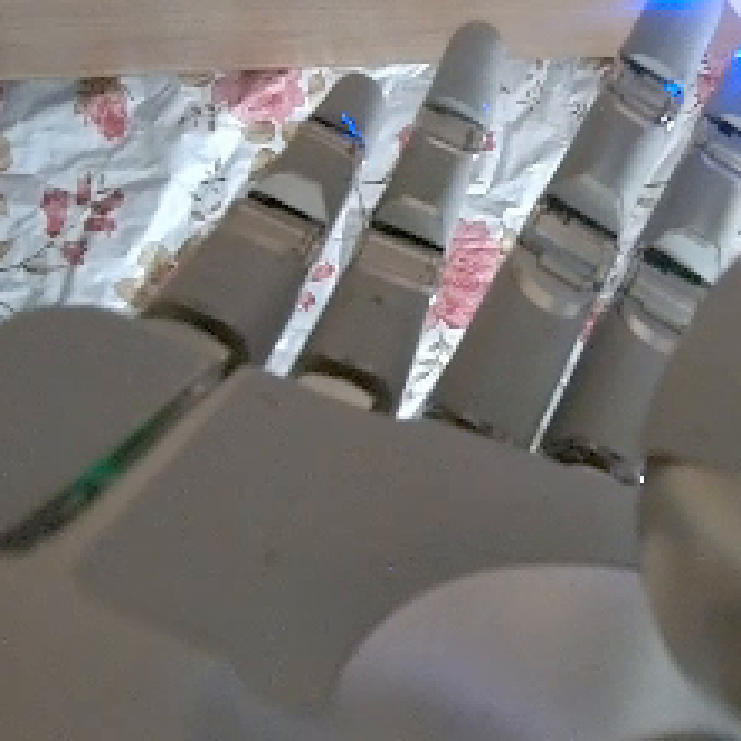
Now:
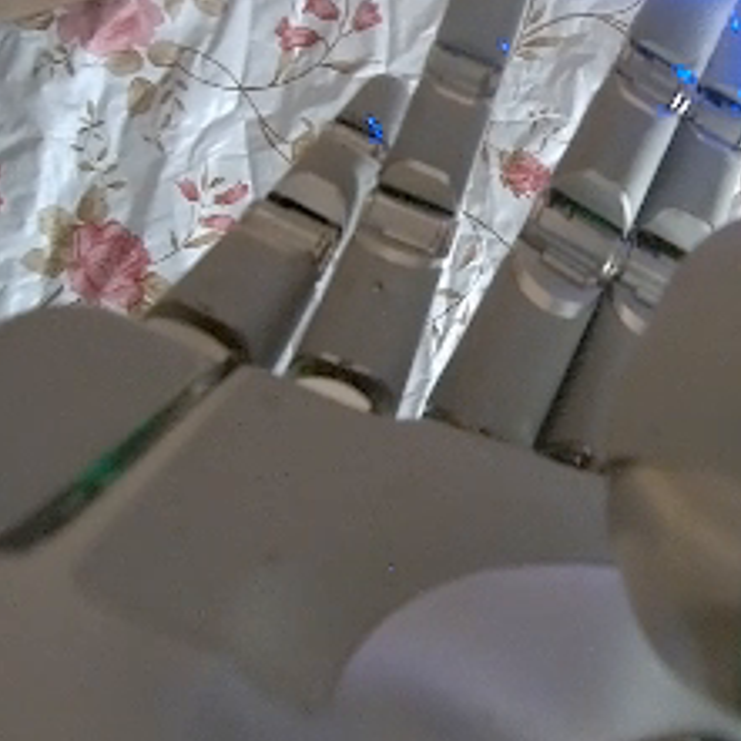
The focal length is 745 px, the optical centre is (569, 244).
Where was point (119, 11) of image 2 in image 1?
[268, 87]
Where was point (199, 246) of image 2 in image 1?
hidden
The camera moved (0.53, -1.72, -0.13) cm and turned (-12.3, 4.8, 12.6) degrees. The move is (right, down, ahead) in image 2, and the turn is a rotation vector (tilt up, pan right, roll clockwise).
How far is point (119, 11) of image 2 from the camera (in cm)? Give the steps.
Same point in image 1: (268, 87)
Lens distortion: small, but non-square pixels can throw off triangulation
Depth by eye ≈ 46.8 cm
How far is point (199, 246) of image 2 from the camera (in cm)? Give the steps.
Same point in image 1: hidden, so can't triangulate
Depth by eye ≈ 50.5 cm
